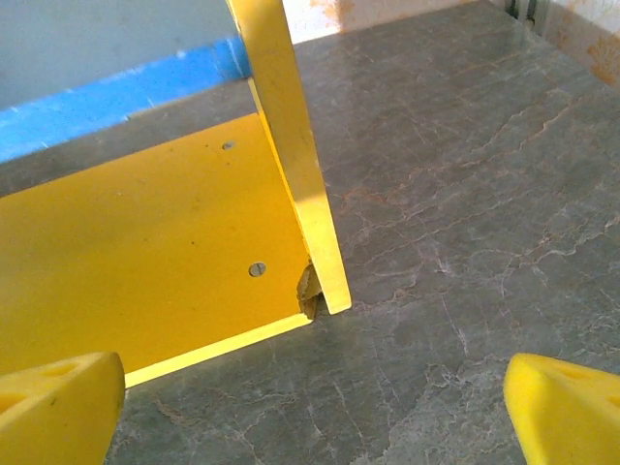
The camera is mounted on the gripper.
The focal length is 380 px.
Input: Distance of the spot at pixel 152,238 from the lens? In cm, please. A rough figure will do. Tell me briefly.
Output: About 24 cm from the camera.
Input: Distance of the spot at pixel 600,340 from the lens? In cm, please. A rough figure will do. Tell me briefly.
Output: Looks like 16 cm.
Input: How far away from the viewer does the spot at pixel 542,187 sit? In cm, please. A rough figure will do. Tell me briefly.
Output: About 23 cm from the camera.
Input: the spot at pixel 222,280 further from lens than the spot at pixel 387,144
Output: No
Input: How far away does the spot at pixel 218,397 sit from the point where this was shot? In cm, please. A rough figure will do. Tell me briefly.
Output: Somewhere near 18 cm.
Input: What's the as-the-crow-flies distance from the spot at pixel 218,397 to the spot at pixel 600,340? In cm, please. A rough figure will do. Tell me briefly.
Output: Roughly 17 cm in a straight line.
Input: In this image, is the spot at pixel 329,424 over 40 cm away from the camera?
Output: No
